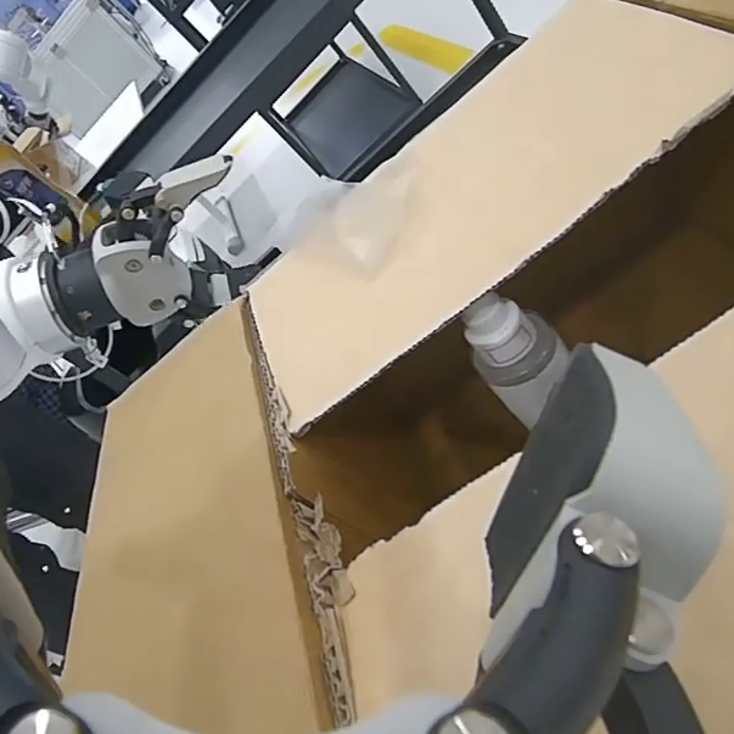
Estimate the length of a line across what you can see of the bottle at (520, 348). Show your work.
Real size: about 3.7 cm
Edges: (486, 380), (548, 324)
Apparent size = sqrt((548 - 486)^2 + (380 - 324)^2) = 84 px
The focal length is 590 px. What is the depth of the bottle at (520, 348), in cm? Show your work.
Depth = focal length * real size / apparent size = 590 * 3.7 / 84 = 26.0 cm
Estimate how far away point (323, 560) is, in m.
0.217
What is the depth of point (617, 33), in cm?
24.1
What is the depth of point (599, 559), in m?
0.075
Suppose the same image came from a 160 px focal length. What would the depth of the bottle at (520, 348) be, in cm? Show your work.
Depth = focal length * real size / apparent size = 160 * 3.7 / 84 = 7.0 cm
